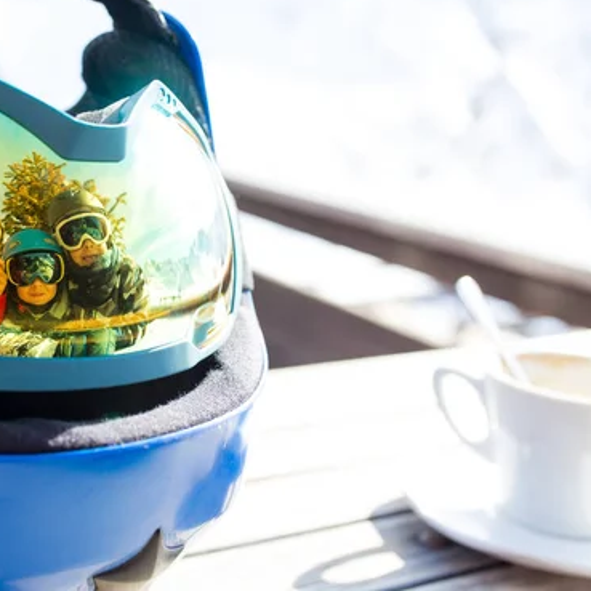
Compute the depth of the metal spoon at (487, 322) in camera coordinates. ~68.3 centimetres
